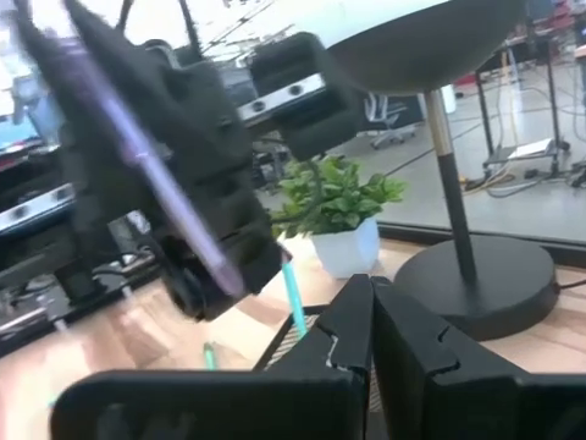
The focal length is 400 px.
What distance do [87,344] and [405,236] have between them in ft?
1.57

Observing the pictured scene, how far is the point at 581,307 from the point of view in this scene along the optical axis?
0.31 m

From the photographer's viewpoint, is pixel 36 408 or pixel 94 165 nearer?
pixel 94 165

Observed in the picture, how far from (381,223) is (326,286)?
5.91 inches

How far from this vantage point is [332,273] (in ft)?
1.68

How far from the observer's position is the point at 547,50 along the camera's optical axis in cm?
266.5

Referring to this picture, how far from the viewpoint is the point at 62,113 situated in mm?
143

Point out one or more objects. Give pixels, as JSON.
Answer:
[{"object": "organizer", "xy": [286, 350]}]

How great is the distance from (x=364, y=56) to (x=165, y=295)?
520mm

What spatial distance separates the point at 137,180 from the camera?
0.17 metres

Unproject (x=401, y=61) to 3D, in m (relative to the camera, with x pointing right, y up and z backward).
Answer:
(0.078, 0.114, -0.280)

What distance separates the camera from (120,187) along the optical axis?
0.17 metres

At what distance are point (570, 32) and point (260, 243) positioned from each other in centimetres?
315.2

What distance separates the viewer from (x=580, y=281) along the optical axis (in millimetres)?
331

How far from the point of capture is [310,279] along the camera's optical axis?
54.4 cm

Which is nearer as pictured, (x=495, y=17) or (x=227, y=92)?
(x=227, y=92)

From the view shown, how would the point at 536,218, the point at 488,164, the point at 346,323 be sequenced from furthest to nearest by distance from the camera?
the point at 488,164, the point at 536,218, the point at 346,323

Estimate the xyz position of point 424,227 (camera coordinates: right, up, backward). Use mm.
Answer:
(183, -11, -535)
